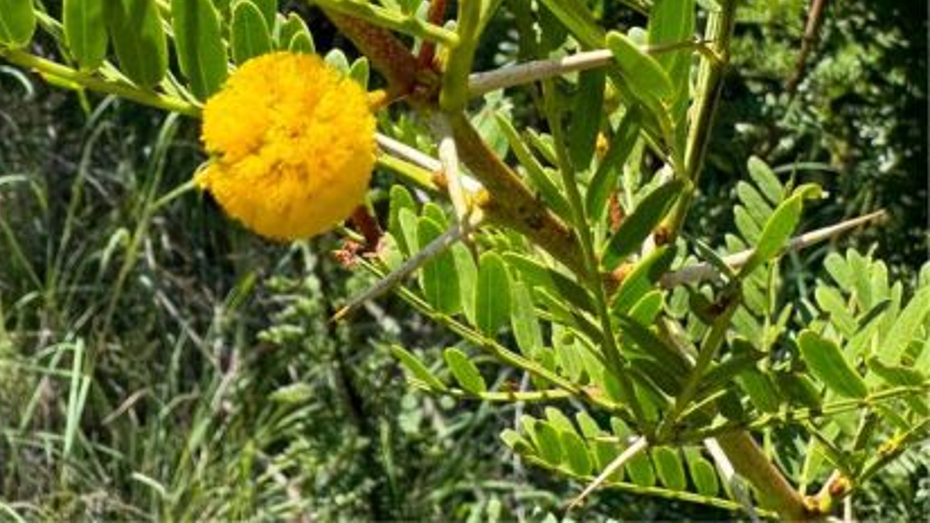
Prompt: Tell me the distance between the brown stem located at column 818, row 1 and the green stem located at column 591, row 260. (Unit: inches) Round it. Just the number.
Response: 8

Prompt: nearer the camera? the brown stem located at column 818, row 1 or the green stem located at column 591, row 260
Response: green stem

